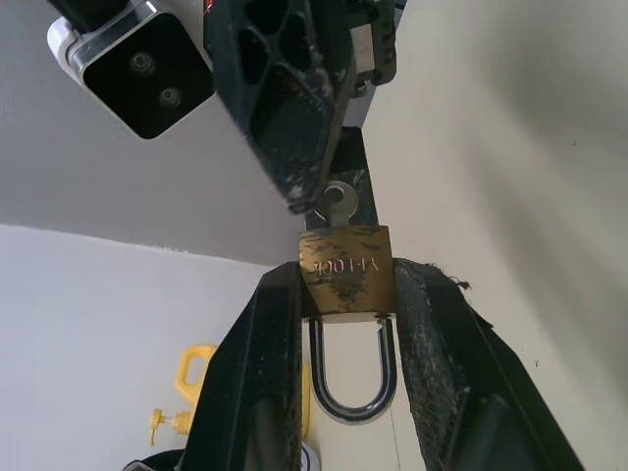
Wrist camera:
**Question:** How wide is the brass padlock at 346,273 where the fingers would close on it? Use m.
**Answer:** 0.022 m

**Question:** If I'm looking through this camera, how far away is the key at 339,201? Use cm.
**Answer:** 11.4 cm

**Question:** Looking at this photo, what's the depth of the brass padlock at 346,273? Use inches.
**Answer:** 3.6 in

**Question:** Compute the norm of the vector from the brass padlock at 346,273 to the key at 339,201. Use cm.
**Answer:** 3.0 cm

